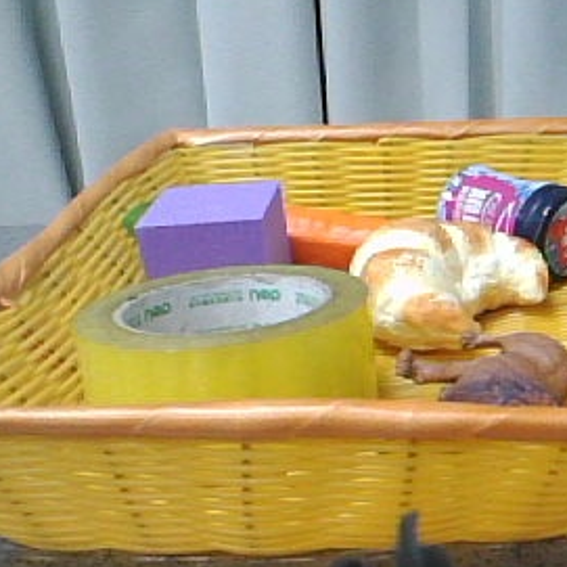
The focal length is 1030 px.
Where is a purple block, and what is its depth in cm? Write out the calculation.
Pixel: (214, 227)
Endpoints: (136, 235), (286, 217)
Span in pixels = √((286 − 136)² + (235 − 217)²) = 151 px
Real span ≈ 7.3 cm
Depth = focal length × real span / span in pixels = 1030 × 7.3 / 151 = 49.8 cm
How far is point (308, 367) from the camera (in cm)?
35.1
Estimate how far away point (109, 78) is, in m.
0.76
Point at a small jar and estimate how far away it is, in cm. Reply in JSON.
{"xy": [524, 216], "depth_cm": 51.6}
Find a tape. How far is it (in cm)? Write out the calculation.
Pixel: (227, 337)
Endpoints: (76, 338), (371, 330)
Span in pixels = √((371 − 76)² + (338 − 330)²) = 295 px
Real span ≈ 10.4 cm
Depth = focal length × real span / span in pixels = 1030 × 10.4 / 295 = 36.3 cm
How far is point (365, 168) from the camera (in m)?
0.62
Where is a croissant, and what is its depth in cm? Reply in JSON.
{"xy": [442, 279], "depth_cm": 46.2}
